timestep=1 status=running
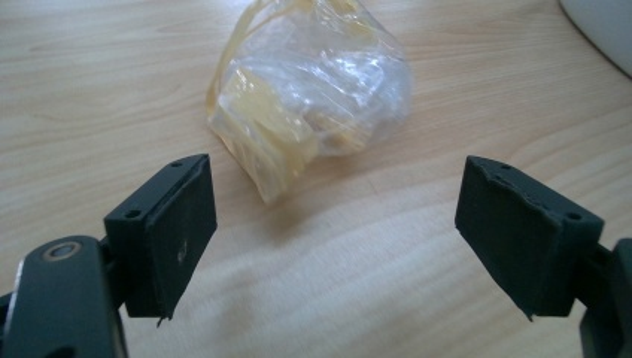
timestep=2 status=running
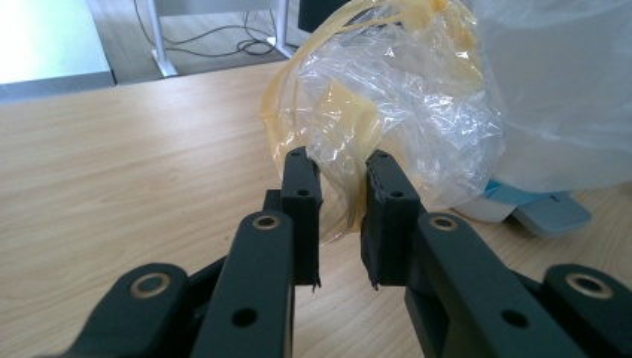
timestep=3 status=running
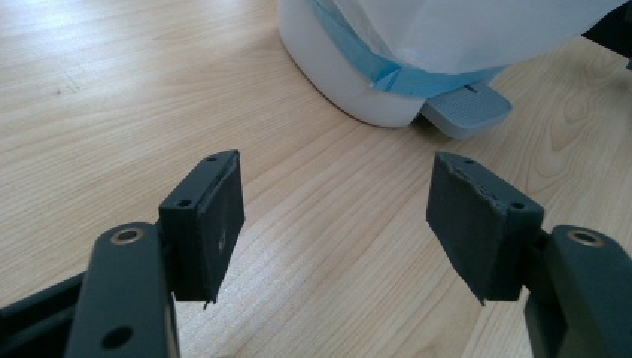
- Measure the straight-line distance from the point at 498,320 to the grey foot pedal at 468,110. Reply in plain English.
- The distance of the point at 498,320 from the grey foot pedal at 468,110 is about 137 millimeters.
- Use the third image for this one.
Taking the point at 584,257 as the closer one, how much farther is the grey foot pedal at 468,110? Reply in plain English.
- Relative to the point at 584,257, the grey foot pedal at 468,110 is further back by 167 millimeters.
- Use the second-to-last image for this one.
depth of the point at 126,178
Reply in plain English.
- The point at 126,178 lies at roughly 306 millimeters from the camera.
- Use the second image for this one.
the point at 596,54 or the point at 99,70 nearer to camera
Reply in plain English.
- Of the two, the point at 596,54 and the point at 99,70, the one nearest the camera is the point at 596,54.
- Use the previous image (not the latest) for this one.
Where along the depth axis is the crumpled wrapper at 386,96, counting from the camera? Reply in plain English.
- In camera coordinates, the crumpled wrapper at 386,96 has a depth of 131 millimeters.
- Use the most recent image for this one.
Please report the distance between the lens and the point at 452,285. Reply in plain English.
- The camera is separated from the point at 452,285 by 178 millimeters.
